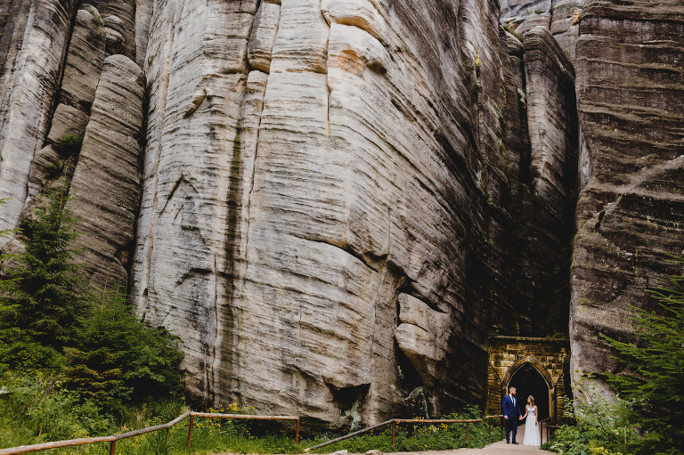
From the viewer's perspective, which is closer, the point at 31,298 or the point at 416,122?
the point at 31,298

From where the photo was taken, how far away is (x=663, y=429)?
700 cm

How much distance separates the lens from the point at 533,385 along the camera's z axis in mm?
25766

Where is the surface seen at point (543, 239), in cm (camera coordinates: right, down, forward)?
(896, 55, 2369)

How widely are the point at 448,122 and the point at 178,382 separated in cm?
1204

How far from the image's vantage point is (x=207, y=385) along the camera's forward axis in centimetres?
1327

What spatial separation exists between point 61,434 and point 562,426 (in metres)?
11.7

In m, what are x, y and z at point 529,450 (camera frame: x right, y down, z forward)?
(4.39, 5.23, 12.48)

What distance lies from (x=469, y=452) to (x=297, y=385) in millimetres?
4090

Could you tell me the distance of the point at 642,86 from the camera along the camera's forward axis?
19719 millimetres

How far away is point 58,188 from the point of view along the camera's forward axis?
16.7m

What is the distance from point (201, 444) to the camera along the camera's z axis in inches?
387

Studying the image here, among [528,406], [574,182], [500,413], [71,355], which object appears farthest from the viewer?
[574,182]

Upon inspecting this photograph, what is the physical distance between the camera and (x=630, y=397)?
7.84 metres

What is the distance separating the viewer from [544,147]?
25.2 meters

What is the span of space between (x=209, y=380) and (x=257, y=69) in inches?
343

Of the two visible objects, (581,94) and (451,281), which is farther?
(581,94)

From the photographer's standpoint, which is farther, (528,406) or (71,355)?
(528,406)

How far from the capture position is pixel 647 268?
55.0 ft

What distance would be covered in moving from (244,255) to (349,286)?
2.89 meters

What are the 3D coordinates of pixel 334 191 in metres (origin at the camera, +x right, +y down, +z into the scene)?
(-0.19, -0.88, 13.20)

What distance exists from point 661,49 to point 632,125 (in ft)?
11.3

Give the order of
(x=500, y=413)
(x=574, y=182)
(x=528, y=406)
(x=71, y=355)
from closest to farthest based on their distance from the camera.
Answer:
(x=71, y=355)
(x=528, y=406)
(x=500, y=413)
(x=574, y=182)
